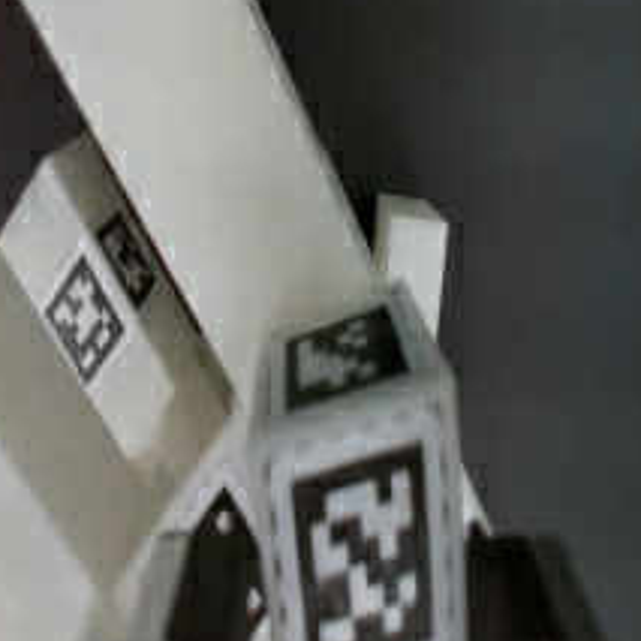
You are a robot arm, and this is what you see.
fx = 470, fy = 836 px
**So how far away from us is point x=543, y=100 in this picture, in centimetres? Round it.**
20

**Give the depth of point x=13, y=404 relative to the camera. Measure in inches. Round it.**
4

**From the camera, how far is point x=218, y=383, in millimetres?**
200

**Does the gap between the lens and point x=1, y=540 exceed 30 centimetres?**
no

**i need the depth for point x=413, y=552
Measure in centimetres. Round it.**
8

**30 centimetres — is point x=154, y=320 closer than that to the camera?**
yes

